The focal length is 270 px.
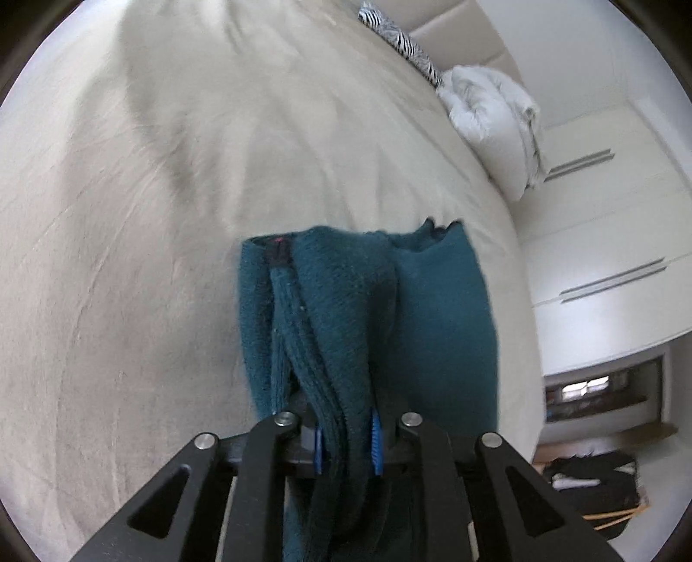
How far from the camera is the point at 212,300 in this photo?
9.7 cm

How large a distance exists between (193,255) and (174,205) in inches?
0.95

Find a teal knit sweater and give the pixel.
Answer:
(433, 324)

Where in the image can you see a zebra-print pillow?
(402, 39)

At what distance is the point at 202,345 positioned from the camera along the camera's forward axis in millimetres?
90

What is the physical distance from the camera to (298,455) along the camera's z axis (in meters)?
0.064

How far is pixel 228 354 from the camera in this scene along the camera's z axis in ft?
0.319

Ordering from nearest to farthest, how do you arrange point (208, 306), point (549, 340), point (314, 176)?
point (208, 306) → point (314, 176) → point (549, 340)

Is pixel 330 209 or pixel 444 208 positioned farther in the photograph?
pixel 444 208

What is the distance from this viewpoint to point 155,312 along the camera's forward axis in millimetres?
78

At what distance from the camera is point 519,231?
1716 mm

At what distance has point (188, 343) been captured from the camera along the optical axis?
8.6 centimetres

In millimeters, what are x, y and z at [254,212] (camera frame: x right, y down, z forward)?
(-46, -43, 121)

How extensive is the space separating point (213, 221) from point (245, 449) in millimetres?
92

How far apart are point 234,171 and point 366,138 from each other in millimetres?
173

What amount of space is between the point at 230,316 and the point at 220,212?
48mm

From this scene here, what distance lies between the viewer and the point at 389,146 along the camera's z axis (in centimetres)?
27.1

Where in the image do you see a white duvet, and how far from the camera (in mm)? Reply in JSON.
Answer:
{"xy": [493, 125], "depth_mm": 767}

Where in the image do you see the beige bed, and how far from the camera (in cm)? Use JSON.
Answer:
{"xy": [173, 216], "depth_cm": 8.9}

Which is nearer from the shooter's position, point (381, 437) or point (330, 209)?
point (381, 437)

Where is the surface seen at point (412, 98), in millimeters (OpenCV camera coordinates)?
(163, -501, 506)
